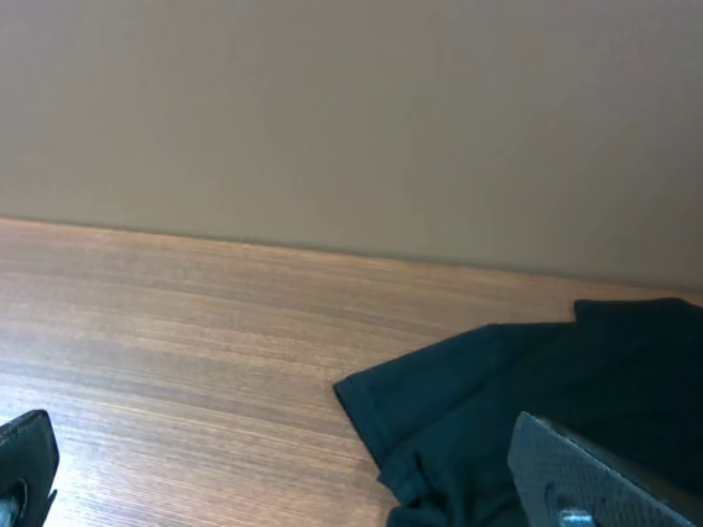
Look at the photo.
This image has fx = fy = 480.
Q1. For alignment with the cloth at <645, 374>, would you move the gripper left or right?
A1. right

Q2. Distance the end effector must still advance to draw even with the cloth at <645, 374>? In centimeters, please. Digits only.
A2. 26.6

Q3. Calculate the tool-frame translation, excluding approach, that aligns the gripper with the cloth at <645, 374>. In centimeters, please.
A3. right by 30.6, down by 19.0

